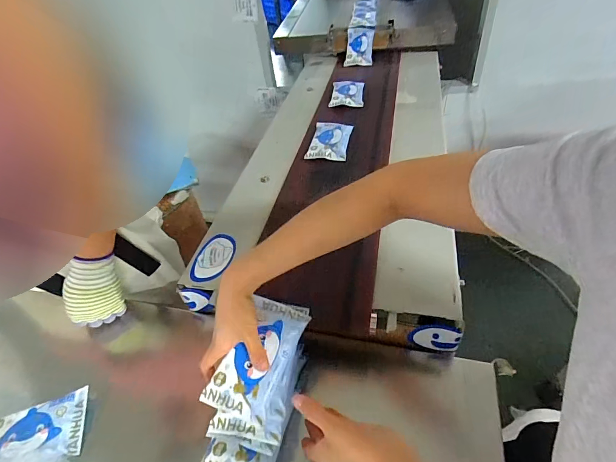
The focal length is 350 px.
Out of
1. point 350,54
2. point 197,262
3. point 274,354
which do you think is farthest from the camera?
point 350,54

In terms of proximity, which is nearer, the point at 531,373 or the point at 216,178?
the point at 531,373

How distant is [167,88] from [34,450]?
3.856 ft

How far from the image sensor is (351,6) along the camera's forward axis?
65.43 inches

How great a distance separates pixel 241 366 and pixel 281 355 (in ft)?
0.16

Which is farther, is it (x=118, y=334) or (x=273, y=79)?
(x=273, y=79)

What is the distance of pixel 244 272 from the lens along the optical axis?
1.325ft

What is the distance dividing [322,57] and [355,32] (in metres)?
0.13

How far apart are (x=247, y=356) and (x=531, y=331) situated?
3.589ft

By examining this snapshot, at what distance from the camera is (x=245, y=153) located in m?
1.59

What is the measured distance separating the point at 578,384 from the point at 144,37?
4.357 ft

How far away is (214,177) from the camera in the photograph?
164.7 cm

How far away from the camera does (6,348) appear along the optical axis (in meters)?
0.67

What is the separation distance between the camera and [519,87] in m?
1.25

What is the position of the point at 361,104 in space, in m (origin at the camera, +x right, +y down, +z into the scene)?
(0.138, -0.325, 0.887)

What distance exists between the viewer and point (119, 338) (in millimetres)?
620

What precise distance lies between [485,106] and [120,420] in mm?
1531

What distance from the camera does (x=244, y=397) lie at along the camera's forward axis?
396mm

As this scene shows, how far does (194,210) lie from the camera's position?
3.982 ft

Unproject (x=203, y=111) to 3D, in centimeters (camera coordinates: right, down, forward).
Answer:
(-41.6, -47.4, 137.2)

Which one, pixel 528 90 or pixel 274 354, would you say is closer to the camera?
pixel 274 354

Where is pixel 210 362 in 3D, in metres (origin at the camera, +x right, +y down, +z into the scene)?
(-0.123, 0.165, 0.435)

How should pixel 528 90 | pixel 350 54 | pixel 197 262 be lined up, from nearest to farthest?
pixel 197 262 < pixel 350 54 < pixel 528 90
